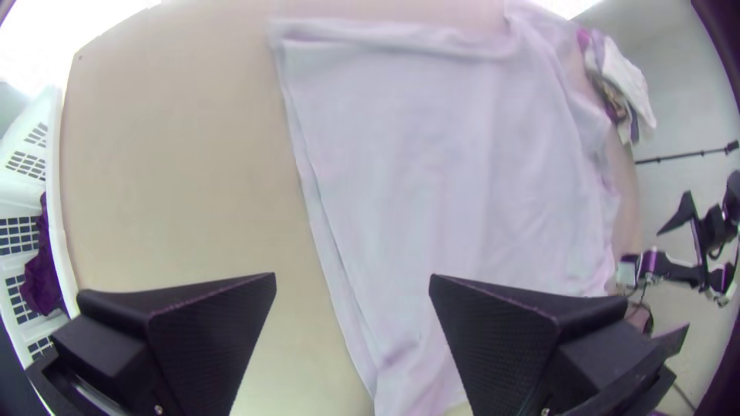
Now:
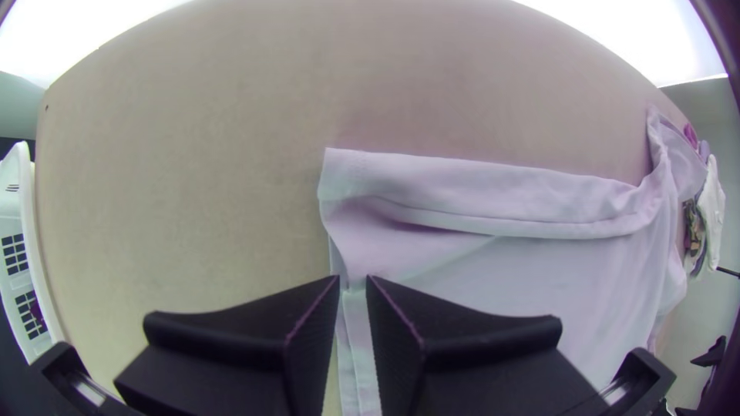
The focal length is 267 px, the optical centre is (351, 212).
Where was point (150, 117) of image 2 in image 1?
[177, 31]
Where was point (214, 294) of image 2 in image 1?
[211, 96]
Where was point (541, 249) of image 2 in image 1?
[408, 57]
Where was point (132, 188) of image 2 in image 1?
[163, 62]
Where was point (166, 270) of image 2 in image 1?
[180, 94]
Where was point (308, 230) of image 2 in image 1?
[265, 53]
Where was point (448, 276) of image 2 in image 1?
[343, 62]
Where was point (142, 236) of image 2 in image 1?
[167, 82]
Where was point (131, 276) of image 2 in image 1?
[151, 110]
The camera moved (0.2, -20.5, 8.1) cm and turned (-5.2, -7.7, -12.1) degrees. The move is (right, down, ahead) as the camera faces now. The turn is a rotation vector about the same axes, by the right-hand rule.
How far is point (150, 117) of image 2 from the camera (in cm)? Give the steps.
In image 1: (177, 31)
Lens distortion: too large to triangulate
Depth by eye ≈ 12.4 cm
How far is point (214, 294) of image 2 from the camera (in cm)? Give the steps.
In image 1: (211, 96)
Lens distortion: too large to triangulate
Depth by eye ≈ 13.7 cm
